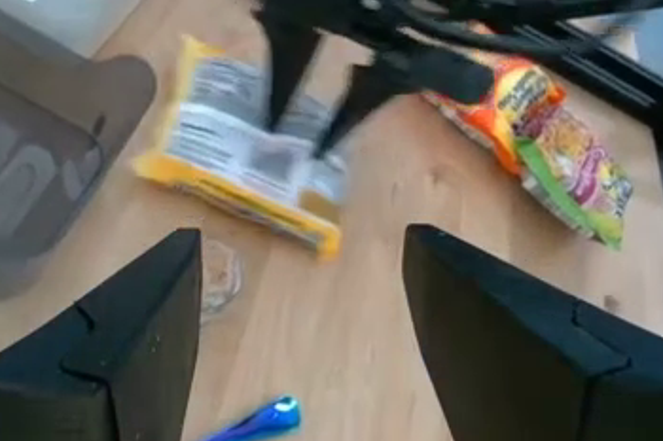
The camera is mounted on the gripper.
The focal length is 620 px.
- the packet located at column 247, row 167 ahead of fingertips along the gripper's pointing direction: 263 mm
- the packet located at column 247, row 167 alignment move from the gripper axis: 8 mm to the left; 95 mm down
